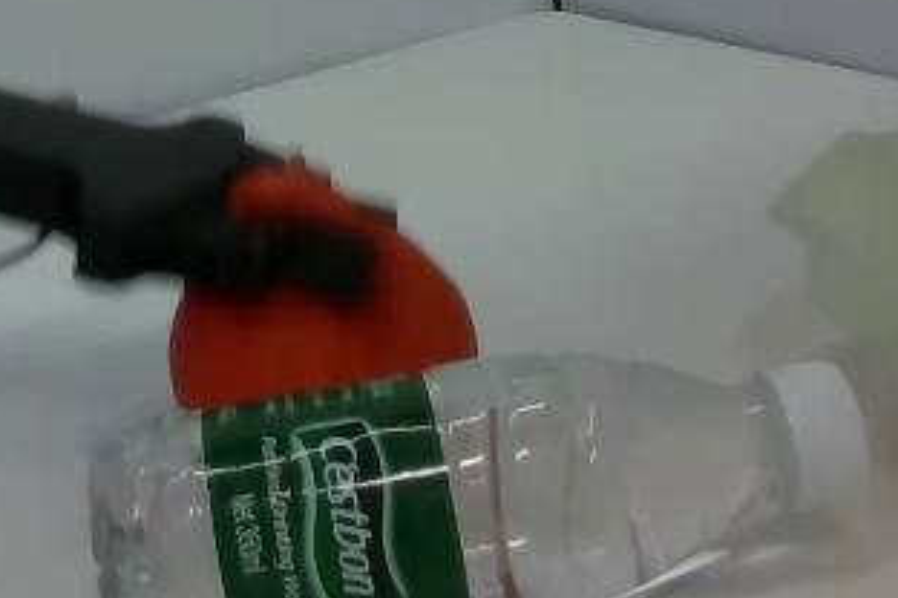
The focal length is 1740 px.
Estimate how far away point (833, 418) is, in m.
0.41
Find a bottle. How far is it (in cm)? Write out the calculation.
Position in the image: (479, 495)
Opposite edges: (99, 566), (861, 430)
Apparent size = sqrt((861 - 99)**2 + (566 - 430)**2) = 774 px
True size ~ 18.2 cm
Depth = focal length * true size / apparent size = 1740 * 18.2 / 774 = 40.9 cm
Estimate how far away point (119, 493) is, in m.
0.41
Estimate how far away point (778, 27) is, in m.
0.83
